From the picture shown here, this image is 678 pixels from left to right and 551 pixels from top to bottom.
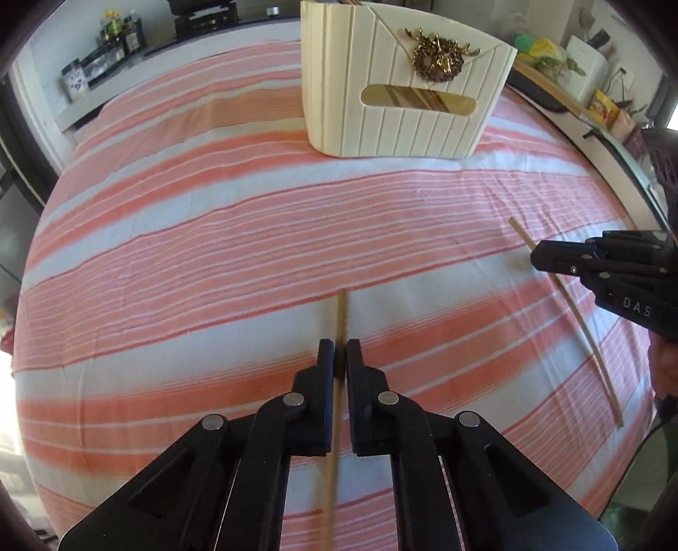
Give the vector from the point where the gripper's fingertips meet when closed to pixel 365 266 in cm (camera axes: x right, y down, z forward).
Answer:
(1.7, -4.3, 2.0)

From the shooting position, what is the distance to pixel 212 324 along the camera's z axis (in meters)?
0.130

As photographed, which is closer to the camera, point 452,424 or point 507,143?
point 452,424

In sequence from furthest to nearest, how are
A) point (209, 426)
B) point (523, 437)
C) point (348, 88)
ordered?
point (348, 88), point (523, 437), point (209, 426)

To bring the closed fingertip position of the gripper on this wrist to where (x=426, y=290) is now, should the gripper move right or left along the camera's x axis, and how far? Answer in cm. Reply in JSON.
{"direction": "right", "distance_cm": 5.3}

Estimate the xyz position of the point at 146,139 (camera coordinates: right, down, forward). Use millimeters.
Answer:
(-215, -160, 205)

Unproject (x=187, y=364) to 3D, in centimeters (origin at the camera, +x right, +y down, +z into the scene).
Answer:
(-8.0, 4.5, 11.9)

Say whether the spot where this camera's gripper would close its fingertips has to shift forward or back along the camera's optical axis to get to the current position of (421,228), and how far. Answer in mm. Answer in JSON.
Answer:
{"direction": "forward", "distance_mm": 35}

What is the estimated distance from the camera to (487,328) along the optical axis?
5.37 inches

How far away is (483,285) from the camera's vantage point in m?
0.150

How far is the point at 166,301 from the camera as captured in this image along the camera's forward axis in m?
0.133

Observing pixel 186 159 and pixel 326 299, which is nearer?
pixel 326 299

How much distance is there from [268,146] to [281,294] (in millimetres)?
134

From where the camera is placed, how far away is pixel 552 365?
0.415ft

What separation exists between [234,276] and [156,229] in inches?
3.16

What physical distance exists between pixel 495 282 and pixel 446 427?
0.118m

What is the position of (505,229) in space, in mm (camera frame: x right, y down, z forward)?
(134, -41, 174)

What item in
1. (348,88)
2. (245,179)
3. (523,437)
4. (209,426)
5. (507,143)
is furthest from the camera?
(507,143)

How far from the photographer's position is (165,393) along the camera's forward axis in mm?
110

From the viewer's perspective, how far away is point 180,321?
5.06 inches

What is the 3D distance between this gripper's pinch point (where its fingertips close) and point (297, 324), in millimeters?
24

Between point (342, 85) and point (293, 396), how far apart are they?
17.7 cm

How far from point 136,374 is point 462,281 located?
0.674ft

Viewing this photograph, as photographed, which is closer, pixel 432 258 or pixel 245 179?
pixel 432 258

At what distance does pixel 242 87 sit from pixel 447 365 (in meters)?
0.370

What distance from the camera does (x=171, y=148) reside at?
0.635 ft

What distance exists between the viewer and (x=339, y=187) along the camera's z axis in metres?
0.177
